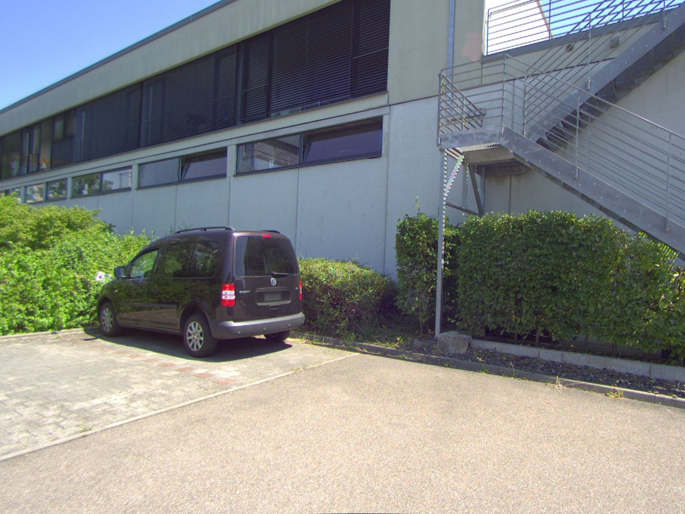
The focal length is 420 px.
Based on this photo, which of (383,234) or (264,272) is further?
(383,234)

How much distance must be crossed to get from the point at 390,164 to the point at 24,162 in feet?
77.1

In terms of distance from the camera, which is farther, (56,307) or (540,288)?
(56,307)

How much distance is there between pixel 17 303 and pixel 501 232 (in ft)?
27.3

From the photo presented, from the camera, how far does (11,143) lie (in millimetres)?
24451

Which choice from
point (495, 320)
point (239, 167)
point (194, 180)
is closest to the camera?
point (495, 320)

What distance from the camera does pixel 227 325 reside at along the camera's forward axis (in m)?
5.83

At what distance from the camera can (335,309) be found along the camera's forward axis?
7.54 metres

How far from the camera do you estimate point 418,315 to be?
700 cm

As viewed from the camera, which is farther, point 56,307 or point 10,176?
point 10,176

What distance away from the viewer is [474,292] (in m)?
6.29

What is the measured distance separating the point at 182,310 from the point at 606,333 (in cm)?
597

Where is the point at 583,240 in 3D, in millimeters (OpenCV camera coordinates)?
(3215, -211, 5445)

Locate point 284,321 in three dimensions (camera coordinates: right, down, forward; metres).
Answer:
(-0.89, 0.96, 6.62)

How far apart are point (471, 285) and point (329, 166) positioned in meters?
5.77

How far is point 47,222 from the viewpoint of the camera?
14.2 metres

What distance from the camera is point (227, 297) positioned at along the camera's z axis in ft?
19.7

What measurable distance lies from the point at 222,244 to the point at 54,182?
21133 millimetres

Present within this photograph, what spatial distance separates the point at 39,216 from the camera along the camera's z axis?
46.2ft

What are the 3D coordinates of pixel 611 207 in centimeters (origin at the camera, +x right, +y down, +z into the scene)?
(348, -61, 528)

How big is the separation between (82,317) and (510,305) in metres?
7.96

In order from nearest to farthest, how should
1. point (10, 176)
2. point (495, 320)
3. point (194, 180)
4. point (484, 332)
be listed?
point (495, 320) < point (484, 332) < point (194, 180) < point (10, 176)

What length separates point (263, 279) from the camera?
639 centimetres
